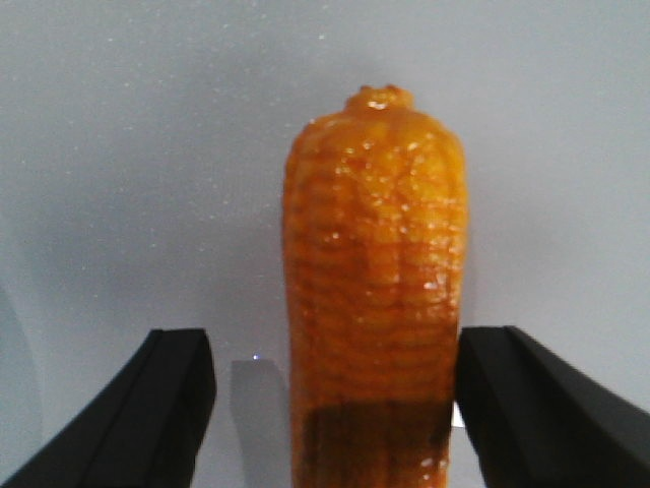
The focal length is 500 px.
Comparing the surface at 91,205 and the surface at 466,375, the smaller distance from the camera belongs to the surface at 466,375.
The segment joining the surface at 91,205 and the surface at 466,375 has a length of 114 mm.
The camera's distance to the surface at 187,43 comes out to 143 mm.
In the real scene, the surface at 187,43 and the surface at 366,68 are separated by 51 mm, point to point.
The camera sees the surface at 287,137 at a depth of 144 mm.
